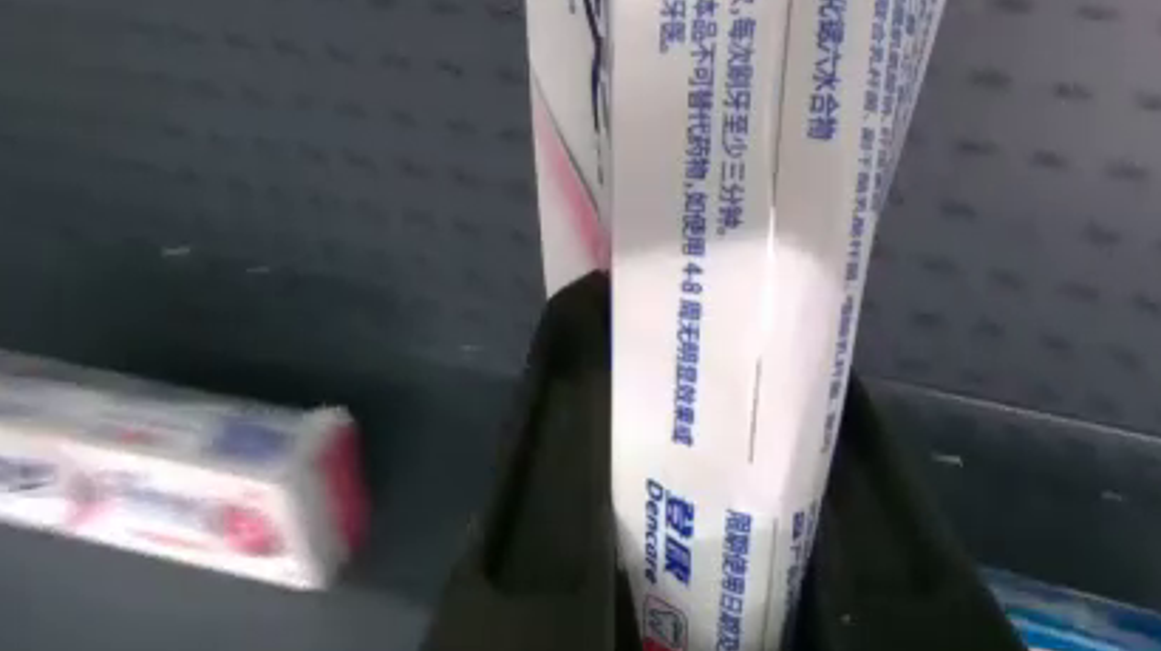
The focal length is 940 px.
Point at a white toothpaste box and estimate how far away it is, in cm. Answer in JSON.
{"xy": [162, 471], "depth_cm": 37.4}
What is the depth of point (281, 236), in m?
0.472
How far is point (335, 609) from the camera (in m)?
0.374
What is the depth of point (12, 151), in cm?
49.3
